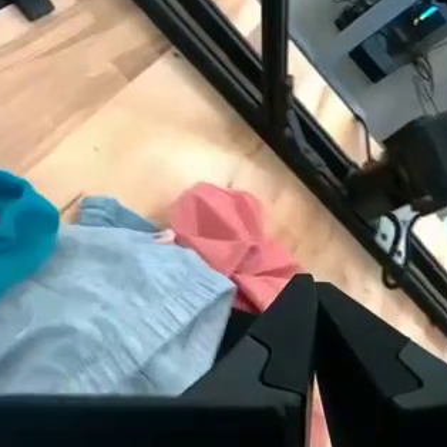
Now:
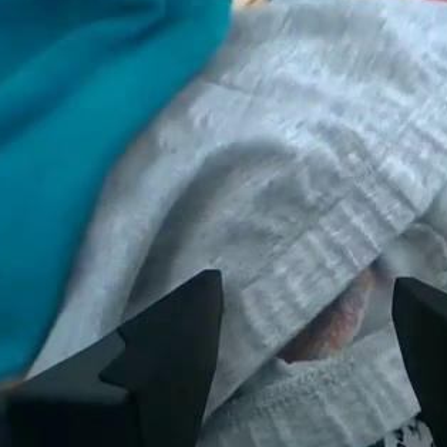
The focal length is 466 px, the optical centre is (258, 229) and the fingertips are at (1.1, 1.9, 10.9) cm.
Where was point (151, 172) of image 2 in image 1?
out of view
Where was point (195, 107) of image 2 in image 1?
[24, 298]
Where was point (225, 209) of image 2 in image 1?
[34, 358]
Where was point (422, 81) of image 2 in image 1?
[154, 295]
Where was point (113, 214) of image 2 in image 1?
out of view
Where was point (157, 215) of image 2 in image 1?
out of view
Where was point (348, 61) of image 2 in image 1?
[116, 279]
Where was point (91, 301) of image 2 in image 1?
out of view
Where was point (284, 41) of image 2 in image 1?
[83, 262]
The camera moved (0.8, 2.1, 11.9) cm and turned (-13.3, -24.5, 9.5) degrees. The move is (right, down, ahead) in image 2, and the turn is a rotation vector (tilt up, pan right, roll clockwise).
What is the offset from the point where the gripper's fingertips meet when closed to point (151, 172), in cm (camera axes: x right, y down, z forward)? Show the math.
Same point in image 1: out of view, so can't triangulate
Estimated depth ~ 12.0 cm
Right of the camera = (x - centre x) * depth / focal length = (151 - 258) * 12.0 / 466 = -2.8 cm
Down from the camera = (y - centre y) * depth / focal length = (172 - 229) * 12.0 / 466 = -1.5 cm
Offset = (right, down, depth) - fingertips = (-2.8, -1.5, 12.0) - (1.1, 1.9, 10.9) = (-3.9, -3.4, 1.1) cm
If I closed now, would that point be between the fingertips? no
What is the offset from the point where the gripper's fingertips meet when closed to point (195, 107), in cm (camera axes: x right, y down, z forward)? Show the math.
Same point in image 1: (24, 298)
Lens distortion: small
Without the rotation = (24, 298) rotated by (13.3, 24.5, -9.5) degrees = (246, 204)
Parallax in y = 204 - 107 = 97 px
Pixels from centre = 204 - 229 = -25 px
Depth = (focal length * move down - pixels from centre * move ahead) / parallax = (466 * 2.1 - (-25) * 11.9) / 97 = (978.6 - (-297.5)) / 97 = 1276.1 / 97 = 13.2 cm
Right of the camera = (x - centre x) * depth / focal length = (195 - 258) * 13.2 / 466 = -1.8 cm
Down from the camera = (y - centre y) * depth / focal length = (107 - 229) * 13.2 / 466 = -3.5 cm
Offset = (right, down, depth) - fingertips = (-1.8, -3.5, 13.2) - (1.1, 1.9, 10.9) = (-2.9, -5.4, 2.3) cm
If I closed now, would that point be between the fingertips? no
